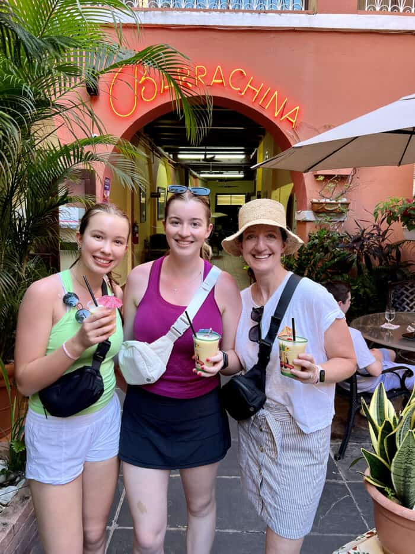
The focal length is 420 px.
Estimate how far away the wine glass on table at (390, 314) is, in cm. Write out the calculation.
Endpoints: (392, 307), (387, 323)
Physical span ≈ 16.8 cm
Apparent span = √((392 - 387)² + (323 - 307)²) = 17 px
Distance = focal length × physical span / apparent span = 420 × 16.8 / 17 = 415.1 cm
